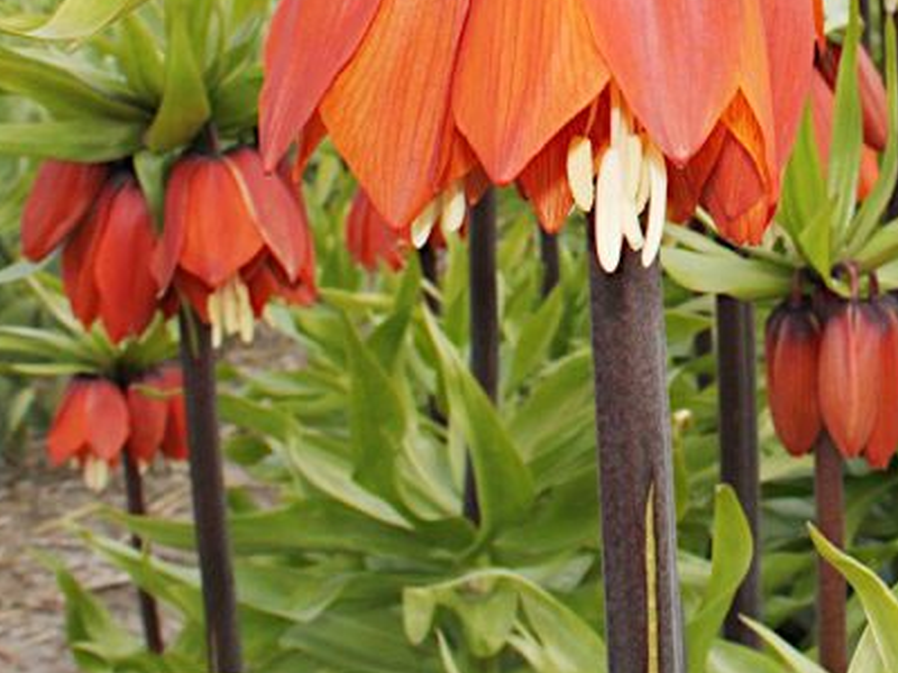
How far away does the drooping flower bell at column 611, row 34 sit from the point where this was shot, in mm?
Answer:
about 391 millimetres
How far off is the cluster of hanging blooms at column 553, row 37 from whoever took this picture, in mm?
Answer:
about 394 millimetres
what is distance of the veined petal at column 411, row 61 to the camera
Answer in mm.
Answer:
about 411 millimetres
